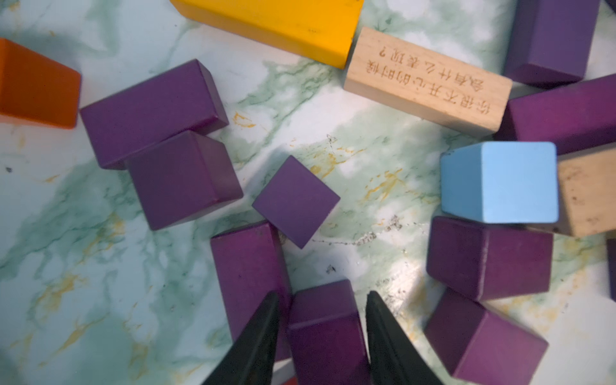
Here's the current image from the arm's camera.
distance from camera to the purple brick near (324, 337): 82 mm
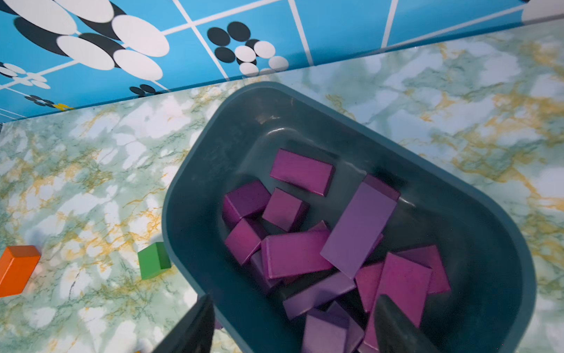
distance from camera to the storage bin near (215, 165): 236 mm
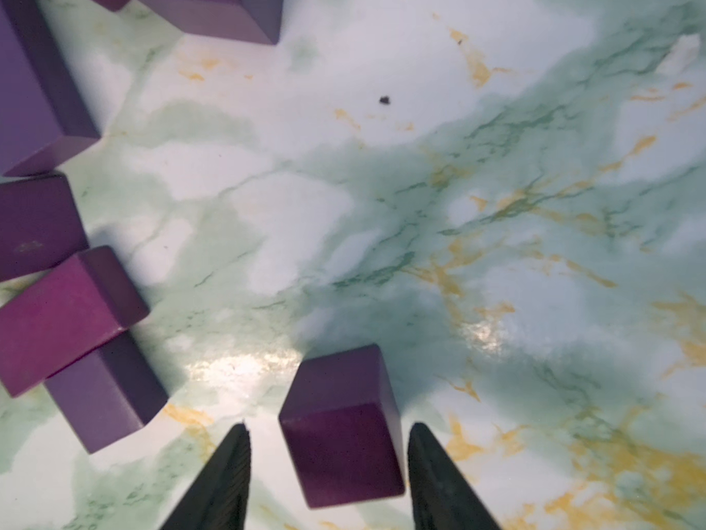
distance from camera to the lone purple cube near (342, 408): 94 mm
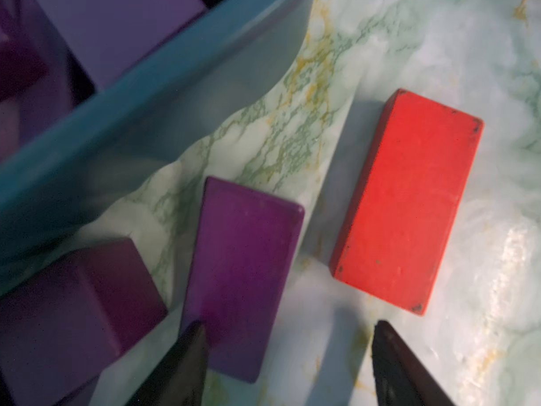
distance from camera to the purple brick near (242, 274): 94 mm
